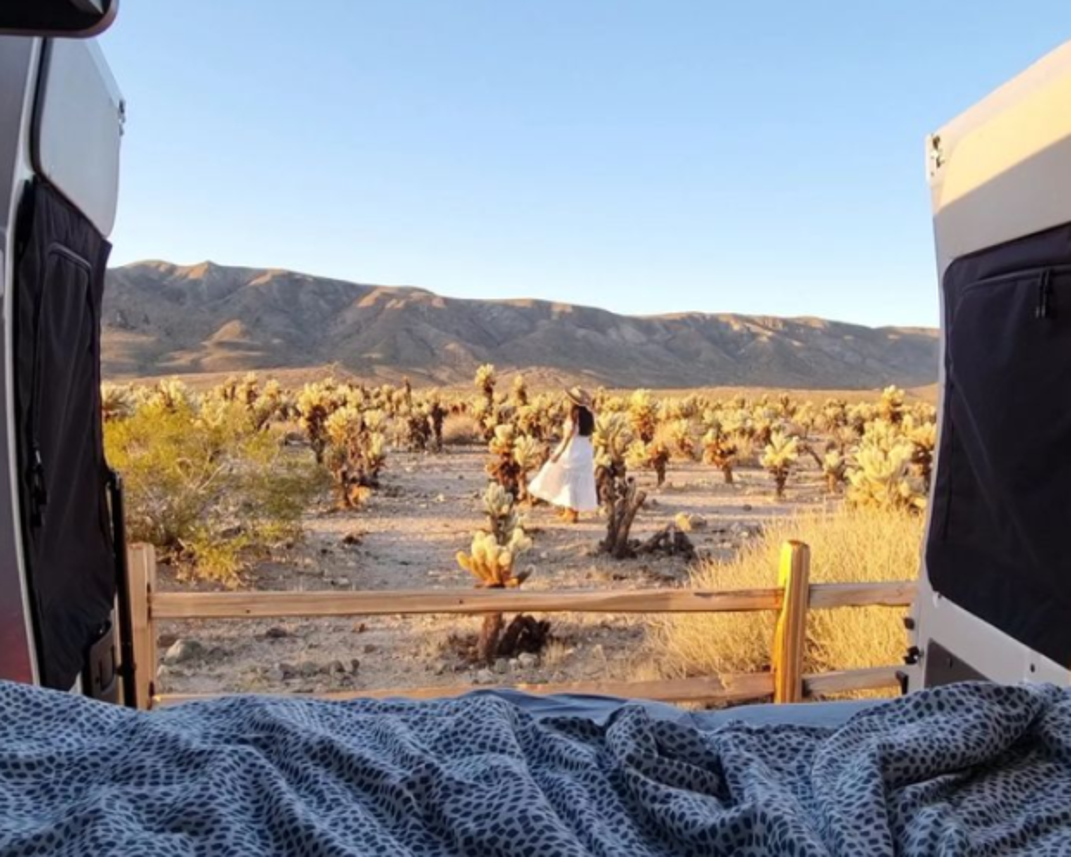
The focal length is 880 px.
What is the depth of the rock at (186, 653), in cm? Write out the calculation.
Edges: (163, 657), (204, 647)
True size ~ 34.4 cm
Size in the image = sqrt((204 - 163)**2 + (657 - 647)**2) = 42 px
Distance from the camera = focal length * true size / size in the image = 880 * 34.4 / 42 = 720.8 cm
